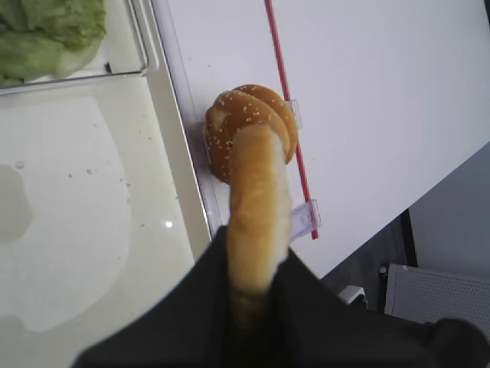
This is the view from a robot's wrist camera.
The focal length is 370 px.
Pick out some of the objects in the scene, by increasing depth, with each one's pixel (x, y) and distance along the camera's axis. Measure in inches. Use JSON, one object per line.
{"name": "green lettuce", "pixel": [27, 55], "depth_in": 9.8}
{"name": "green lettuce", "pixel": [76, 24], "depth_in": 10.4}
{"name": "sesame seed bun", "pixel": [233, 111], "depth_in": 12.5}
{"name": "clear plastic clip", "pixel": [293, 104], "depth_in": 18.7}
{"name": "clear plastic clip", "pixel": [305, 218], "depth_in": 19.0}
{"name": "gray perforated metal box", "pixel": [418, 295], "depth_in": 75.1}

